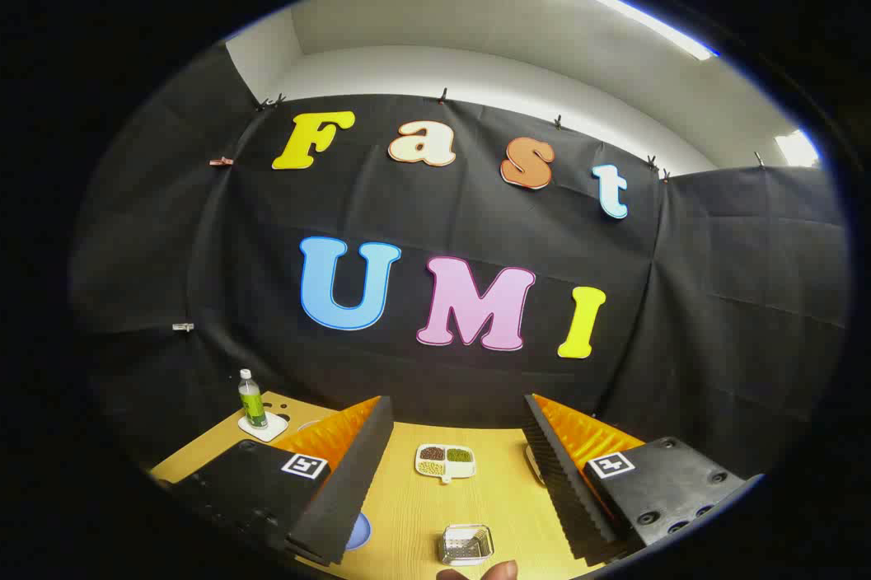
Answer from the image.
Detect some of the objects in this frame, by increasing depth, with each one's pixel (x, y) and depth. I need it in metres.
- green plastic bottle: [250, 393], 0.506 m
- white divided tray: [450, 470], 0.546 m
- white coaster: [276, 425], 0.567 m
- yellow letter: [307, 131], 0.721 m
- blue letter U: [321, 254], 0.771 m
- yellow letter: [430, 142], 0.791 m
- pink letter M: [455, 292], 0.831 m
- yellow letter: [588, 300], 0.902 m

